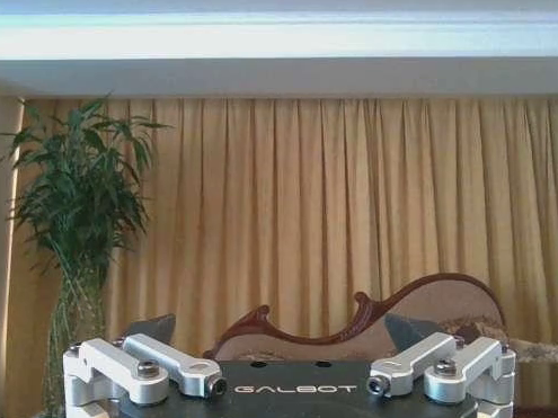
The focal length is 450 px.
[request] Am I right that pixel <413, 161> is closer to the camera than pixel <5, 50>, or not?
[reply] No
[request] Is the camera more than 6 feet away from pixel <466, 138>?
[reply] Yes
[request] Let me know the depth of pixel <388, 135>. No need to be exact.
[reply] 11 feet
[request] Could you estimate how far pixel <109, 320> is from the camera? No need to be exact.
[reply] 10 feet
